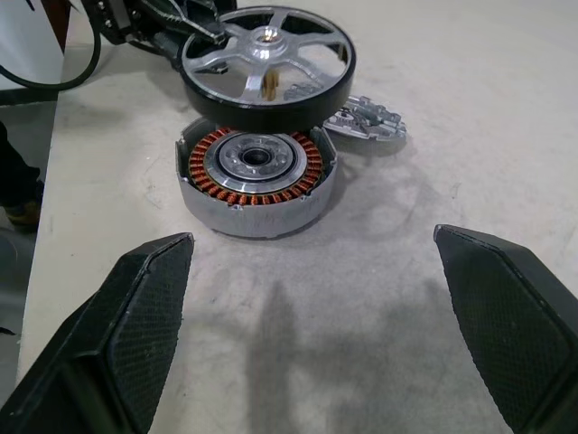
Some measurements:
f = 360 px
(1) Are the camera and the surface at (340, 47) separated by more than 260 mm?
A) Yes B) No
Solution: B
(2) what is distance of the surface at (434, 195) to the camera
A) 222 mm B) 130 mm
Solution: A
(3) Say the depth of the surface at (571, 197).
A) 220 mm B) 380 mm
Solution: A
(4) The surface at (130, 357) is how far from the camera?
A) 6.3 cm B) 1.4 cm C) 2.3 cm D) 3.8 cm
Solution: A
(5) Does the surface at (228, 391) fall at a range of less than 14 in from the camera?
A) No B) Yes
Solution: B
